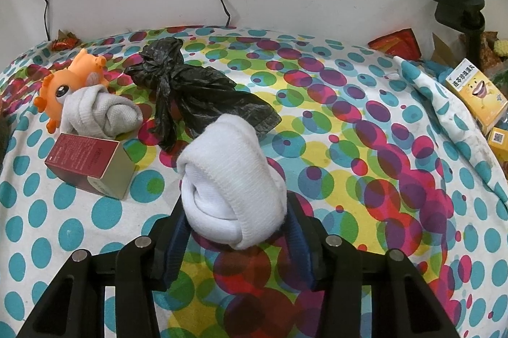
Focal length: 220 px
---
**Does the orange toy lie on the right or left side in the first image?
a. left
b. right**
a

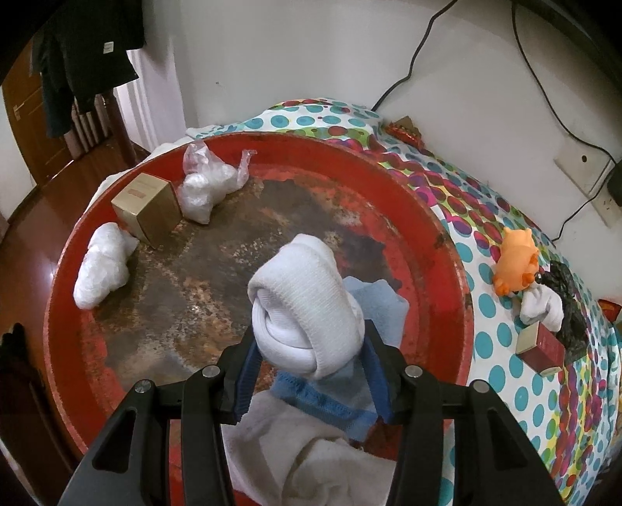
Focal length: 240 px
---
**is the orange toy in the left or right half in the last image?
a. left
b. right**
b

